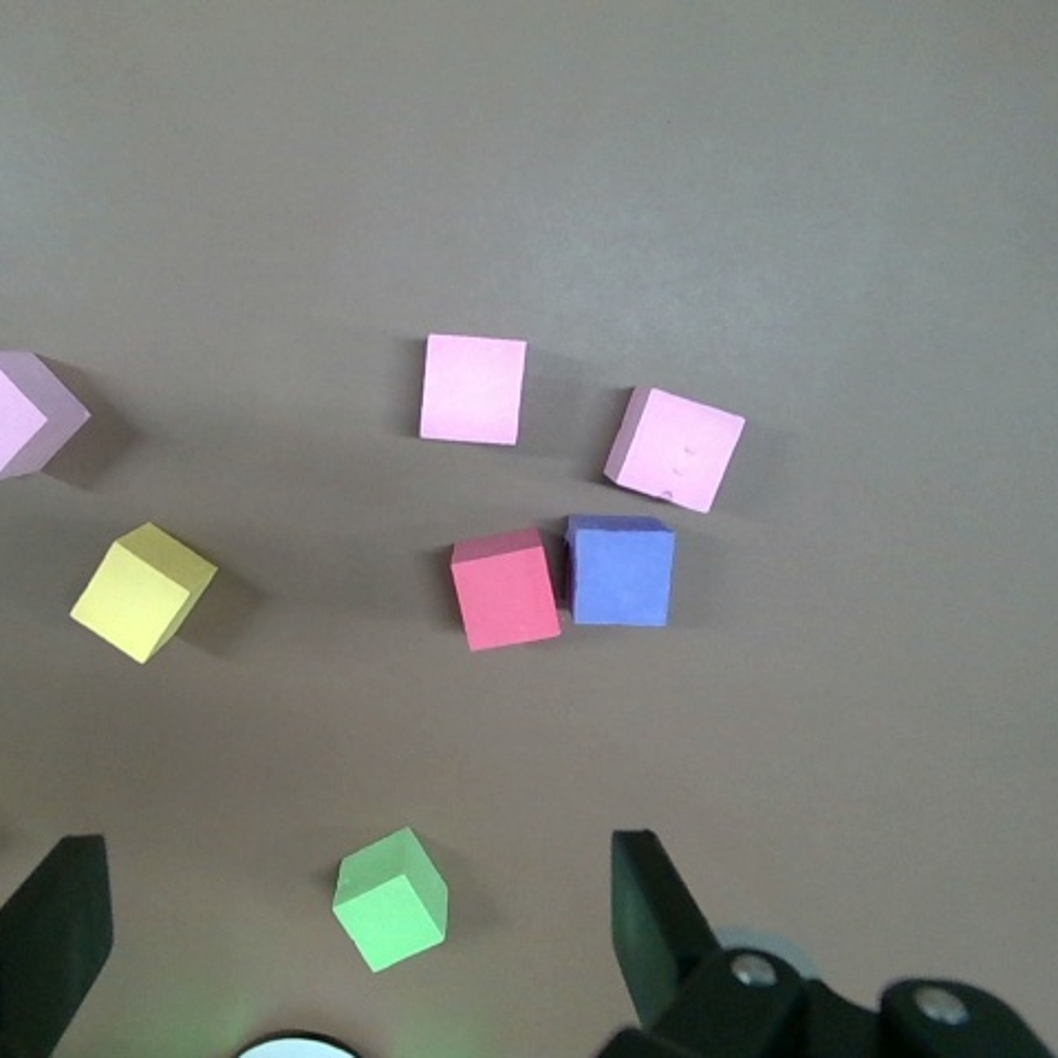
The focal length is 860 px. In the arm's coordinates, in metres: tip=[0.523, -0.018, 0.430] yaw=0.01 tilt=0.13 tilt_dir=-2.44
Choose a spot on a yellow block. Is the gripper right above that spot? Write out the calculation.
Yellow block: pixel (146, 585)
Where the gripper would land: (461, 493)
Offset right in the image: about -0.203 m
Offset up in the image: about -0.051 m
Image right, in the arm's axes = (cos(yaw), sin(yaw)) = (cos(0.01), sin(0.01)) = (1.000, 0.010)
Image up, in the arm's axes = (-sin(yaw), cos(yaw)) = (-0.010, 1.000)
Move = offset right * image right + offset up * image up = -0.203 * (1.000, 0.010) + (-0.051) * (-0.010, 1.000) = (-0.202, -0.053) m
Goal = tip + move = (0.523, -0.018) + (-0.202, -0.053) = (0.321, -0.071) m
Distance to move = sqrt((-0.202)^2 + (-0.053)^2) = 0.209 m
Lined up (within 0.02 m)? 0.209 >= 0.02, so no
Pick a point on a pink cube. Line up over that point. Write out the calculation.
Pink cube: pixel (499, 571)
Where the gripper would land: (461, 493)
Offset right in the image: about 0.026 m
Offset up in the image: about -0.041 m
Image right, in the arm's axes = (cos(yaw), sin(yaw)) = (cos(0.01), sin(0.01)) = (1.000, 0.010)
Image up, in the arm's axes = (-sin(yaw), cos(yaw)) = (-0.010, 1.000)
Move = offset right * image right + offset up * image up = 0.026 * (1.000, 0.010) + (-0.041) * (-0.010, 1.000) = (0.026, -0.041) m
Goal = tip + move = (0.523, -0.018) + (0.026, -0.041) = (0.549, -0.059) m
Distance to move = sqrt(0.026^2 + (-0.041)^2) = 0.049 m
Lined up to begin with (within 0.02 m)? 0.049 >= 0.02, so no
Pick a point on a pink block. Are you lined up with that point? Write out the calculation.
Pink block: pixel (675, 441)
Where the gripper would land: (461, 493)
Offset right in the image: about 0.131 m
Offset up in the image: about 0.040 m
Image right, in the arm's axes = (cos(yaw), sin(yaw)) = (cos(0.01), sin(0.01)) = (1.000, 0.010)
Image up, in the arm's axes = (-sin(yaw), cos(yaw)) = (-0.010, 1.000)
Move = offset right * image right + offset up * image up = 0.131 * (1.000, 0.010) + 0.040 * (-0.010, 1.000) = (0.131, 0.041) m
Goal = tip + move = (0.523, -0.018) + (0.131, 0.041) = (0.654, 0.023) m
Distance to move = sqrt(0.131^2 + 0.041^2) = 0.137 m
Lined up (within 0.02 m)? 0.137 >= 0.02, so no
